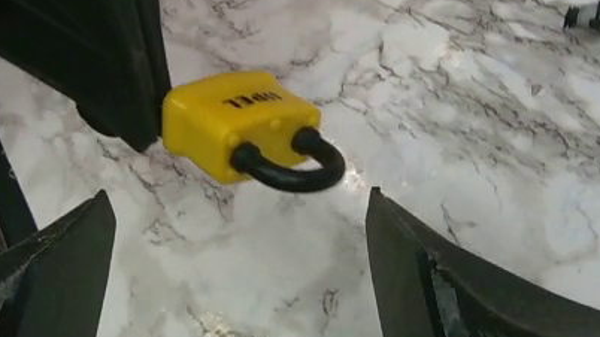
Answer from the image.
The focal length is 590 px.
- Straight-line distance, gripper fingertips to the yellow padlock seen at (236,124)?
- 0.048 m
